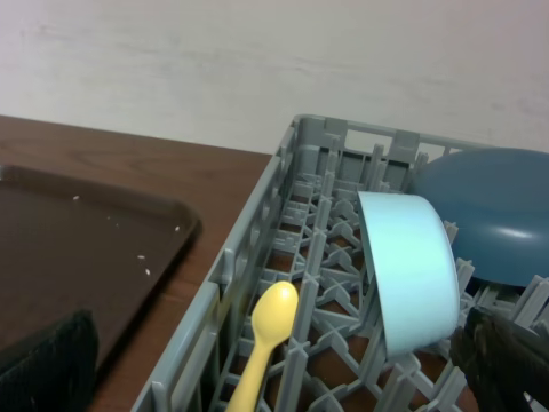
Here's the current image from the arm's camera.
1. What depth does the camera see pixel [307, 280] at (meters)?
0.229
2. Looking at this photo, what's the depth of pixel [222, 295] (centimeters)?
22.8
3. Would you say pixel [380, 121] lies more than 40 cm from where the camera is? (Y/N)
Y
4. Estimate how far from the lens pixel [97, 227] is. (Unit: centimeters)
39.4
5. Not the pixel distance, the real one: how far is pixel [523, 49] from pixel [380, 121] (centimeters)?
20.2
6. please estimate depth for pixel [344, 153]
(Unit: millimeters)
515
